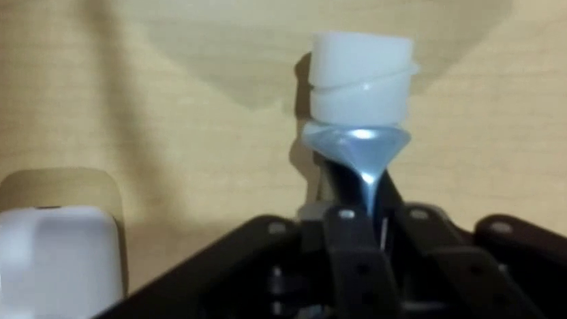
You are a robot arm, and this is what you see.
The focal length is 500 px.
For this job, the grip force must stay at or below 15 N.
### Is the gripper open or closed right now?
Closed, pinching an object

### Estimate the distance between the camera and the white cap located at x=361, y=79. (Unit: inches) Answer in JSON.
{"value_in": 5.8}

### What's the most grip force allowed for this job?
15 N

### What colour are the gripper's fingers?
Black

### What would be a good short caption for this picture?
Gripper at work over a tabletop

